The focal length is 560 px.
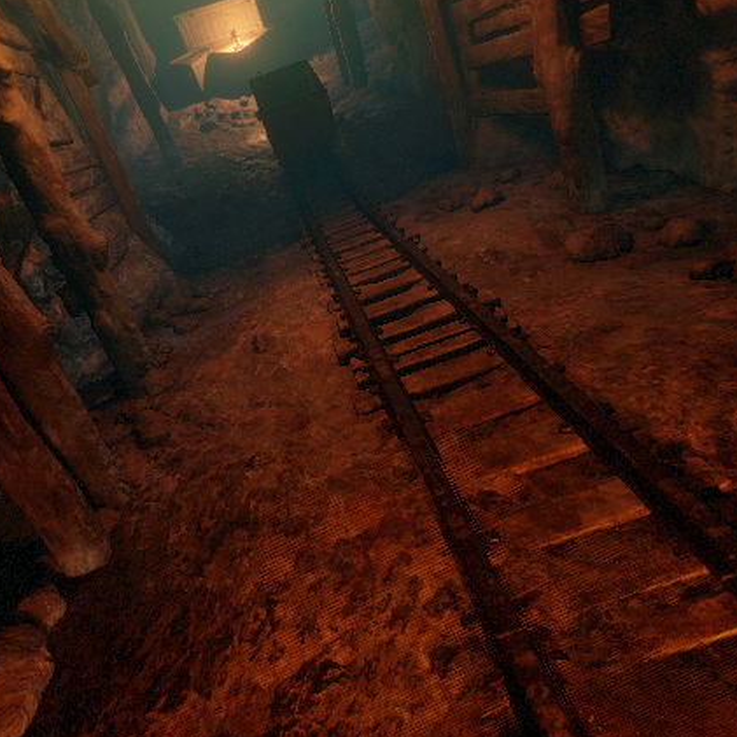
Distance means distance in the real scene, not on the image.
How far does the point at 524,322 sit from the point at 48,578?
301 cm

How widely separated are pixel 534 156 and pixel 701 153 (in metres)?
1.96

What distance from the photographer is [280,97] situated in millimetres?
8907

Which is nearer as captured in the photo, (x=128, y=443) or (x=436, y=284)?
(x=128, y=443)

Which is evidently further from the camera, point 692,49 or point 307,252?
point 307,252

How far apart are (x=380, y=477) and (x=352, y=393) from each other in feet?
3.60

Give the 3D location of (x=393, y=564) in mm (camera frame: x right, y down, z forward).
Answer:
(76, 707, 2202)

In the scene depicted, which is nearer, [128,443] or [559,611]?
[559,611]

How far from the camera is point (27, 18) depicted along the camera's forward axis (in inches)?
235

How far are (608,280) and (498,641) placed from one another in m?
2.70

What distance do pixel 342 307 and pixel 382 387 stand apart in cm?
139

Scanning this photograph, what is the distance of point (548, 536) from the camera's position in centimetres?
217

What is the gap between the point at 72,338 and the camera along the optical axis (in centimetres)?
519

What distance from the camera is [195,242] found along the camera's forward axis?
27.7 feet

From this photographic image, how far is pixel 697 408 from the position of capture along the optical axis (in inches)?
96.8

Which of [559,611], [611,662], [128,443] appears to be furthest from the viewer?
[128,443]

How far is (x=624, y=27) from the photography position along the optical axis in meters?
4.80

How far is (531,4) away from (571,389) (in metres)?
3.30

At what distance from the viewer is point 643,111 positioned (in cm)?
514

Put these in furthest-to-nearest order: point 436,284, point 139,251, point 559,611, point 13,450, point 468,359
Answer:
1. point 139,251
2. point 436,284
3. point 468,359
4. point 13,450
5. point 559,611

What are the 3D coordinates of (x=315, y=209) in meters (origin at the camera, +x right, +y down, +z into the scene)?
(-0.80, -2.41, 8.11)

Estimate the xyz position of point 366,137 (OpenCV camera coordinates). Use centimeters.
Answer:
(-5, -410, 948)

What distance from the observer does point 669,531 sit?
6.92 feet
